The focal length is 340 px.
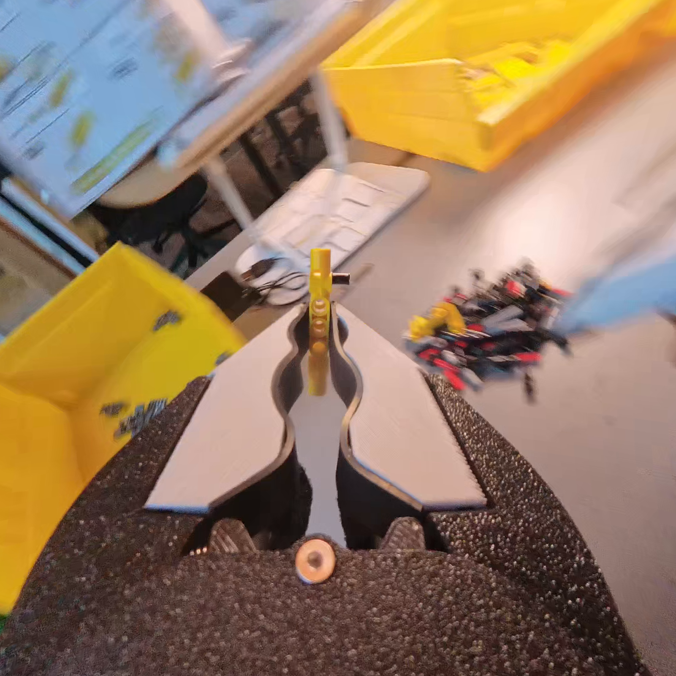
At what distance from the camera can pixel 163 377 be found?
0.368 metres

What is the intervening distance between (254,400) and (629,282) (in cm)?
12.6

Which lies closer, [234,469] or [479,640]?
[479,640]

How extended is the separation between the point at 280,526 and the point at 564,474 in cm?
16.4

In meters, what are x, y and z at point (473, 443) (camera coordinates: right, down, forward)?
(0.030, 0.024, 0.077)

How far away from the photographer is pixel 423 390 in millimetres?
92

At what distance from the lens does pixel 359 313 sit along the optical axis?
0.305m

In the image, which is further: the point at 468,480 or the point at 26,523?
the point at 26,523

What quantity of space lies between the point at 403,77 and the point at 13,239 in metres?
2.365

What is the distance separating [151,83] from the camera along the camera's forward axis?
0.800 ft

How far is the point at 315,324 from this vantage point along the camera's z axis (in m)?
0.129

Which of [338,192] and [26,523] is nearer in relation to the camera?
[26,523]

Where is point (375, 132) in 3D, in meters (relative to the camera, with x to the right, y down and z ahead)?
(0.050, -0.278, 0.471)

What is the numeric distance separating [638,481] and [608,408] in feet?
0.122

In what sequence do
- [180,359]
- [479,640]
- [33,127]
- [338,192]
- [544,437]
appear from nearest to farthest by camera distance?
1. [479,640]
2. [544,437]
3. [33,127]
4. [180,359]
5. [338,192]

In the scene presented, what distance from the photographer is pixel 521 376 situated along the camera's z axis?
21.2cm

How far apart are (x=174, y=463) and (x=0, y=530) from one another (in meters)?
0.266

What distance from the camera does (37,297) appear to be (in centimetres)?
342.4

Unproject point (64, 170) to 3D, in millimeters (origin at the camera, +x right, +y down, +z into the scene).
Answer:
(-201, -122, 246)

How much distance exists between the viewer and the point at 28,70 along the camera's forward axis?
22.8 centimetres

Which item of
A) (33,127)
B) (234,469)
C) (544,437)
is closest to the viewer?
(234,469)

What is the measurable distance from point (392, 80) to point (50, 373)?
502mm

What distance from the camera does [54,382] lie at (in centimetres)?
39.8
